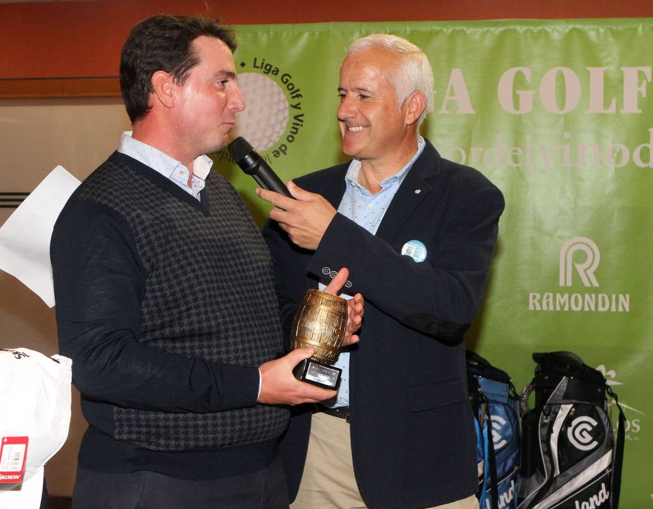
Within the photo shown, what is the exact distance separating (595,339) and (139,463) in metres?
2.60

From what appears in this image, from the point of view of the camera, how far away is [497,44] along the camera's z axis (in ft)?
11.3

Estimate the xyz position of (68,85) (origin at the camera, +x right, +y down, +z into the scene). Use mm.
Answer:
(-1707, -1118, 4652)

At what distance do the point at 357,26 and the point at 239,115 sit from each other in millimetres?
731

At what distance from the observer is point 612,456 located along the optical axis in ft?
10.7

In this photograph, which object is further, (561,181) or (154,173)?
(561,181)

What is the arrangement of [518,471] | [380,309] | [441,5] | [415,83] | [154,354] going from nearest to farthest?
[154,354], [380,309], [415,83], [518,471], [441,5]

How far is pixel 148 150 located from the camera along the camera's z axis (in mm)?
1582

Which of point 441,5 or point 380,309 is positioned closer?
point 380,309

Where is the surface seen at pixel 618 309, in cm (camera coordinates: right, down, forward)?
(141, 27, 339)

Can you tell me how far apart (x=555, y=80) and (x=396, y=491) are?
94.0 inches

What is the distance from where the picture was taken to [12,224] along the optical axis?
4.89ft

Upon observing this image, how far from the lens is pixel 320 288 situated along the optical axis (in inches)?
76.6

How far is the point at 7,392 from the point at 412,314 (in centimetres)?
92

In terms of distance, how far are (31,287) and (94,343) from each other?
36 cm

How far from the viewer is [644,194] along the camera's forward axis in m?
3.36

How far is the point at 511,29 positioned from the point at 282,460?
2.47 m

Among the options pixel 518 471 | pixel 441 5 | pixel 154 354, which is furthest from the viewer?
pixel 441 5

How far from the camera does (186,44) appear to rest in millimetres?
1612

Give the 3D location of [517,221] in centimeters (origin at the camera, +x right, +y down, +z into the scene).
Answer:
(94, -16, 348)

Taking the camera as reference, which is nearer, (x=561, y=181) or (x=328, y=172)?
(x=328, y=172)

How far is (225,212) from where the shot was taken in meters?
1.69

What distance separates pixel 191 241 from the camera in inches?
59.4
